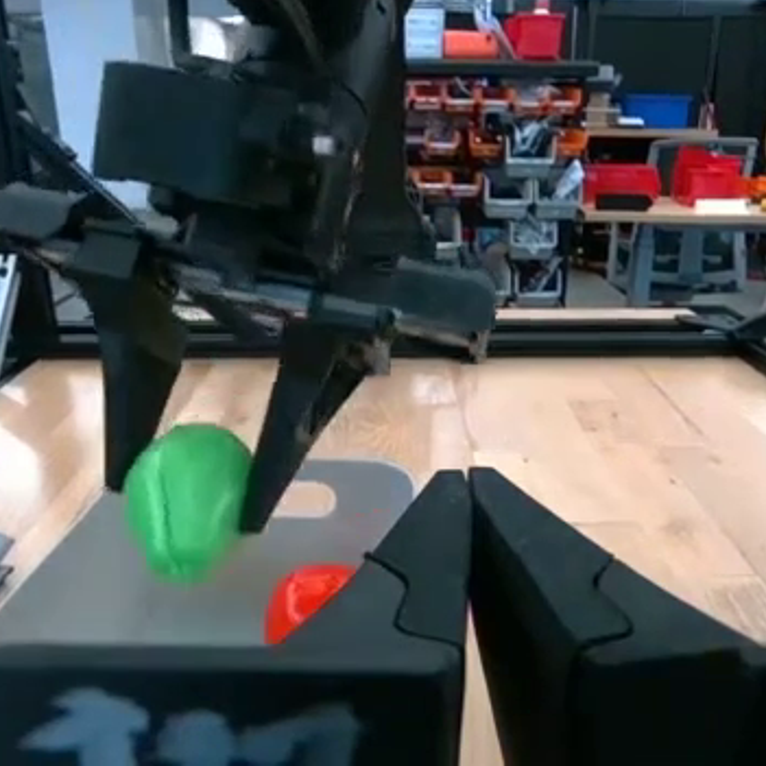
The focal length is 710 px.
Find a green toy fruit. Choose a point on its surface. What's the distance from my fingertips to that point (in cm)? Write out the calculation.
Where the fingertips would meet: at (461, 497), depth ≈ 10.9 cm
Green toy fruit: at (184, 483), depth ≈ 22.6 cm
Forward = object depth − fingertip depth = 22.6 − 10.9 = 11.7 cm
Right of the fingertips ≈ -7.7 cm
Down from the fingertips ≈ 1.6 cm
Straight-line distance = √(forward² + right² + down²) = √(11.7² + (-7.7)² + 1.6²) = 14.1 cm
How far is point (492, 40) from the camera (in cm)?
202.0
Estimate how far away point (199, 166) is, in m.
0.186
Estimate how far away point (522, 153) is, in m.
2.040
